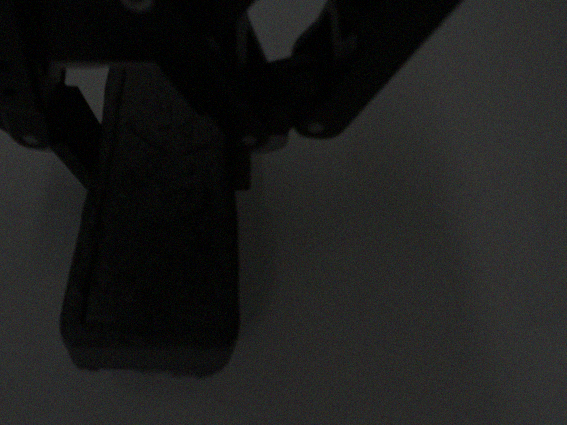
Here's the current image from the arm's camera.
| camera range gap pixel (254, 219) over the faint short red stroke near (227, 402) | 1.5 inches. |
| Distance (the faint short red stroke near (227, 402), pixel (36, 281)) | 3.7 inches. |
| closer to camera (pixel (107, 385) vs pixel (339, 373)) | Pixel (107, 385). |
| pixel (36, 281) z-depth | 6.8 inches. |
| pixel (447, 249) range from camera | 10.0 inches. |
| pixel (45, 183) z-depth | 7.4 inches. |
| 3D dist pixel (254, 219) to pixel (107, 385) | 3.9 inches. |
